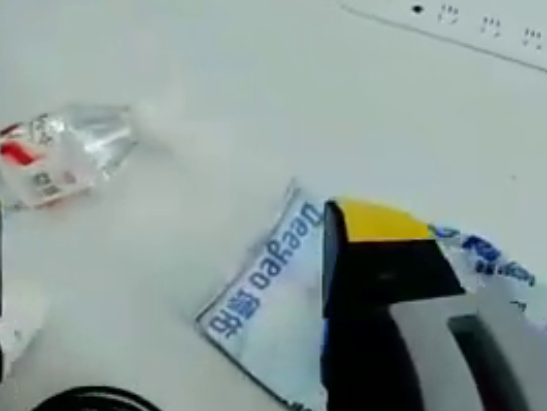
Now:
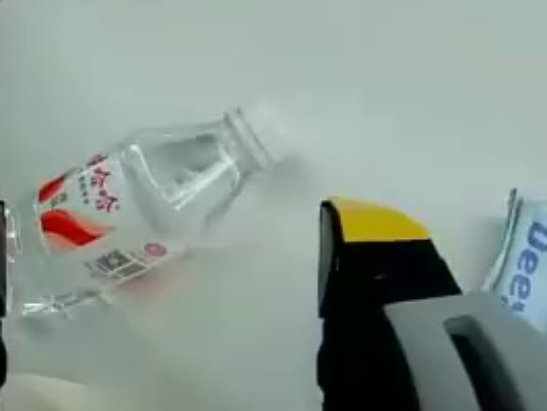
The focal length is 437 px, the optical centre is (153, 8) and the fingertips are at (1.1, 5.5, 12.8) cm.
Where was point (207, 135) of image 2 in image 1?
[113, 114]
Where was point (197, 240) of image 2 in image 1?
[97, 182]
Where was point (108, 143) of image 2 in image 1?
[49, 108]
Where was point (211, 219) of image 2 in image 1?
[108, 168]
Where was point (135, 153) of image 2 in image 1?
[65, 119]
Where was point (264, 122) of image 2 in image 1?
[154, 118]
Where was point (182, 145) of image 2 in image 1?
[98, 117]
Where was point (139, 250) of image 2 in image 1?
[60, 177]
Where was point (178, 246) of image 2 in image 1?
[84, 180]
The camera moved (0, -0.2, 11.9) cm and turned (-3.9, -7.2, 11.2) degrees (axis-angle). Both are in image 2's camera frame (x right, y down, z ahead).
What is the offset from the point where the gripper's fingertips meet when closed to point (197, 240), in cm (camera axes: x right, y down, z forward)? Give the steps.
Match in image 1: (97, 182)
Lens distortion: too large to triangulate
Depth by eye ≈ 17.9 cm
Right of the camera ≈ 2.0 cm
Down from the camera ≈ 10.7 cm
Offset = (right, down, depth) - fingertips = (2.0, 10.7, 17.9) - (1.1, 5.5, 12.8) = (0.9, 5.2, 5.1) cm
Between the fingers? no
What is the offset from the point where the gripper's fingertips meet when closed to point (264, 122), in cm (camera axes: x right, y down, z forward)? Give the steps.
Match in image 1: (154, 118)
Lens distortion: small
With the camera's turn undone = (154, 118) rotated by (3.9, 7.2, -11.2) degrees = (227, 80)
Parallax in y = 80 - 122 = -42 px
Pixels from centre = 80 - 8 = 72 px
Depth = (focal length * move down - pixels from centre * move ahead) / parallax = (437 * (-0.2) - 72 * 11.9) / (-42) = (-87.4 - 856.8) / (-42) = -944.2 / (-42) = 22.5 cm
Right of the camera ≈ 6.0 cm
Down from the camera ≈ 6.2 cm
Offset = (right, down, depth) - fingertips = (6.0, 6.2, 22.5) - (1.1, 5.5, 12.8) = (4.9, 0.7, 9.7) cm
Between the fingers? no
